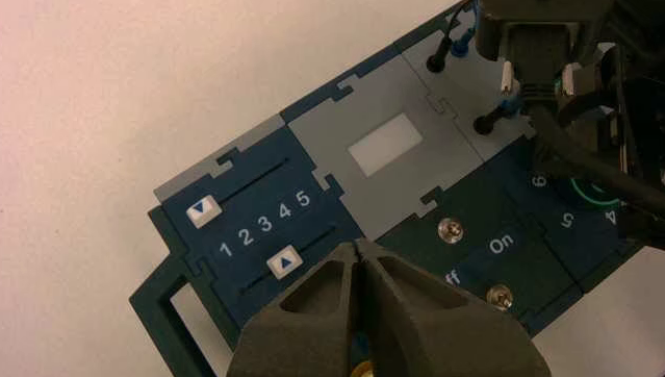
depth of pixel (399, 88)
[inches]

12.6 in

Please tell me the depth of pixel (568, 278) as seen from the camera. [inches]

11.9 in

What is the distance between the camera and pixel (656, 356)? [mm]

380 mm

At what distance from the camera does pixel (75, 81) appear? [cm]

39.3 cm

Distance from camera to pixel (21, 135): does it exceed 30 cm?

yes

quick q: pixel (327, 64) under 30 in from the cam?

yes

